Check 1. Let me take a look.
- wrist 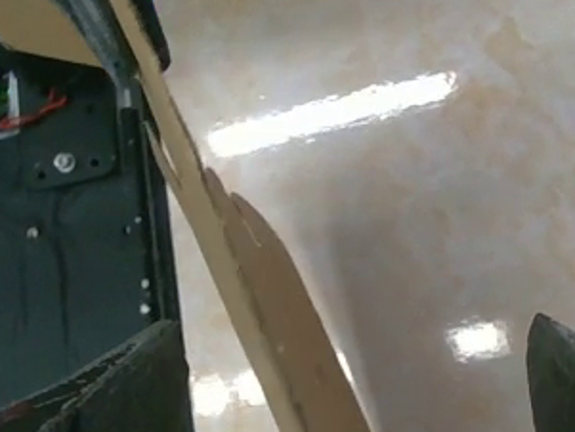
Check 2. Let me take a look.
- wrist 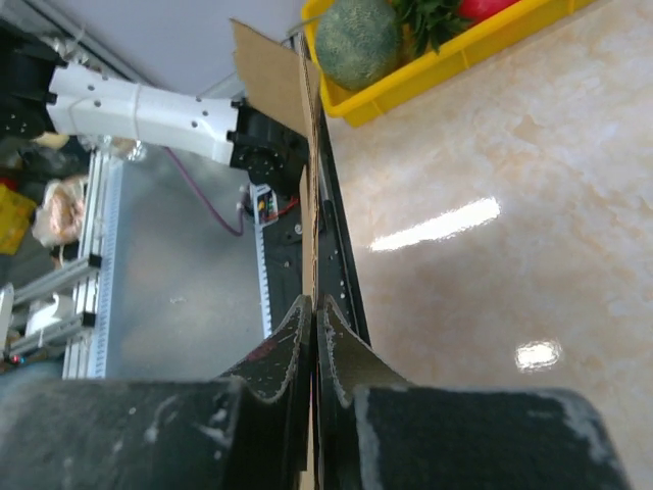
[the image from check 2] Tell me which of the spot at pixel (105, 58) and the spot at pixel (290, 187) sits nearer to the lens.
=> the spot at pixel (290, 187)
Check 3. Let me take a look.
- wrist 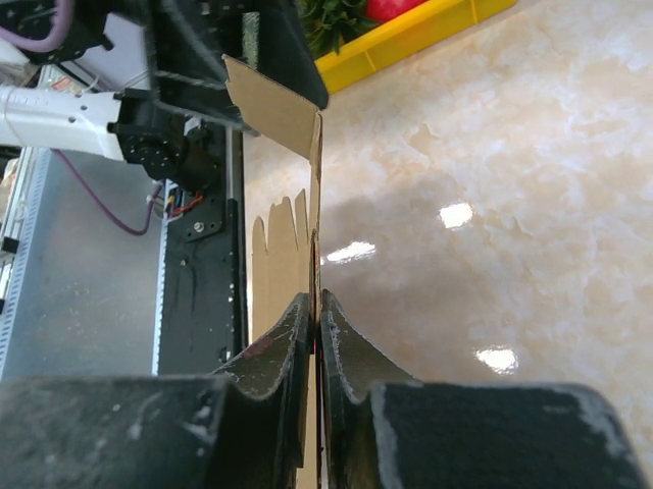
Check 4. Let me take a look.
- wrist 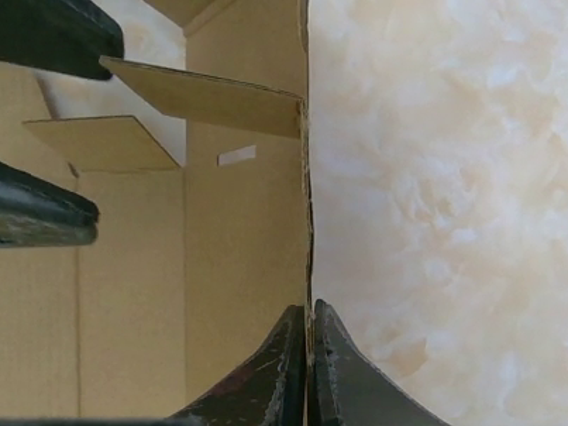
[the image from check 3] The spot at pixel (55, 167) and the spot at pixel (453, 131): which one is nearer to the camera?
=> the spot at pixel (453, 131)
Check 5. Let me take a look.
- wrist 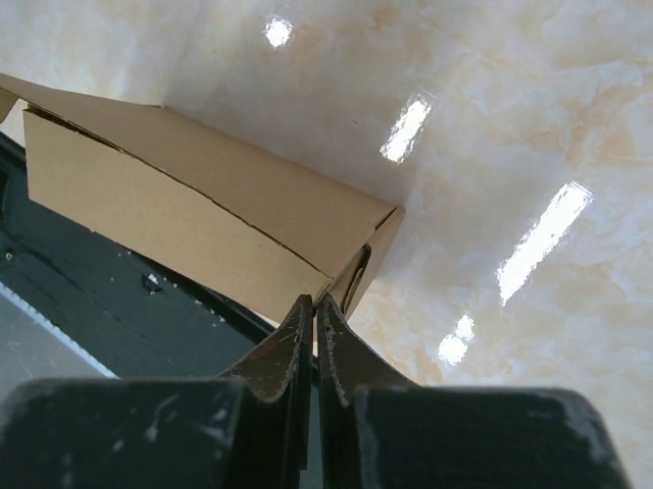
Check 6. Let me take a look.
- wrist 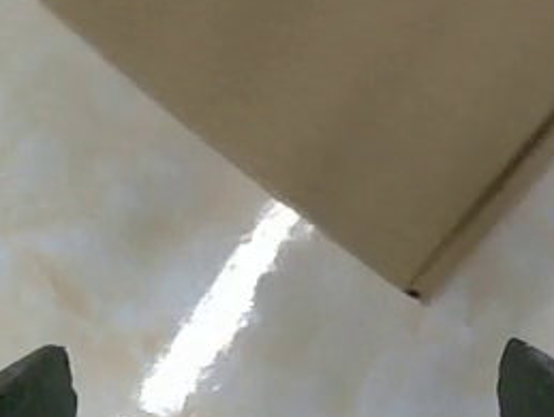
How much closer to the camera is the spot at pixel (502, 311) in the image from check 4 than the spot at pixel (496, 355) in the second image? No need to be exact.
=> 14 centimetres
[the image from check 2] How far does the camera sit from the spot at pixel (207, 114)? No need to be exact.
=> 46 centimetres
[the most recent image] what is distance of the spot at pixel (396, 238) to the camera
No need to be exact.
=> 19 centimetres
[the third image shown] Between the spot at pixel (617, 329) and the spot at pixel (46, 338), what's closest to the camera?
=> the spot at pixel (617, 329)
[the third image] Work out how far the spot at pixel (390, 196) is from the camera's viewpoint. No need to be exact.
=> 44 centimetres
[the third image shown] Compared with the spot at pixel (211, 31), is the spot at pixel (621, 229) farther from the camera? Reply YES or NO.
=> YES
